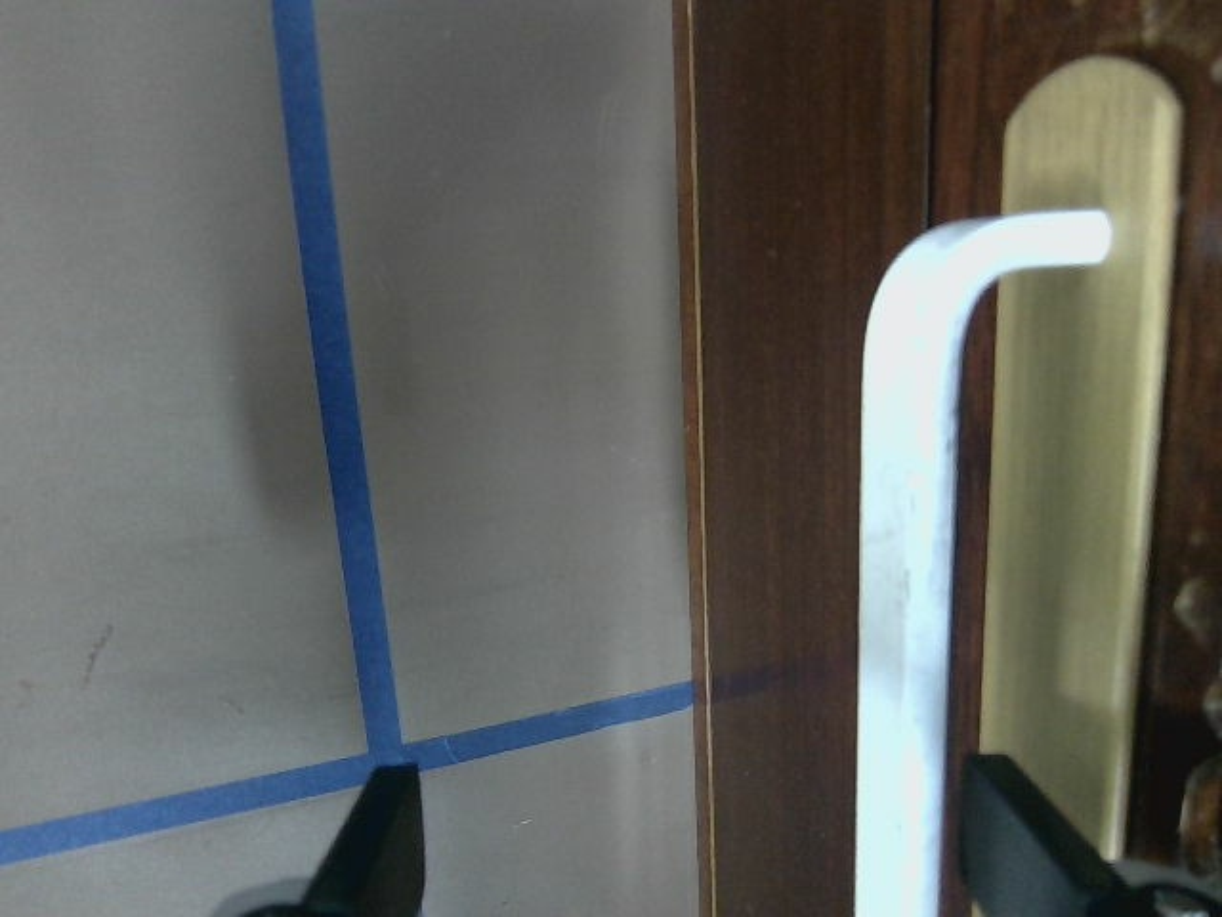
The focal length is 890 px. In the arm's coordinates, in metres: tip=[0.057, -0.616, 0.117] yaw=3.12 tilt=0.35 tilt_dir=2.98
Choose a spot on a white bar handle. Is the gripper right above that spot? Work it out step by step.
White bar handle: at (940, 276)
Where the gripper would land: (525, 592)
Offset right in the image: about 0.023 m
Offset up in the image: about 0.088 m
Image right, in the arm's axes = (cos(yaw), sin(yaw)) = (cos(3.12), sin(3.12)) = (-1.000, 0.022)
Image up, in the arm's axes = (-sin(yaw), cos(yaw)) = (-0.022, -1.000)
Move = offset right * image right + offset up * image up = 0.023 * (-1.000, 0.022) + 0.088 * (-0.022, -1.000) = (-0.025, -0.087) m
Target = tip + move = (0.057, -0.616) + (-0.025, -0.087) = (0.032, -0.703) m
Length of the move = sqrt((-0.025)^2 + (-0.087)^2) = 0.091 m
Lined up (within 0.02 m)? 0.091 >= 0.02, so no
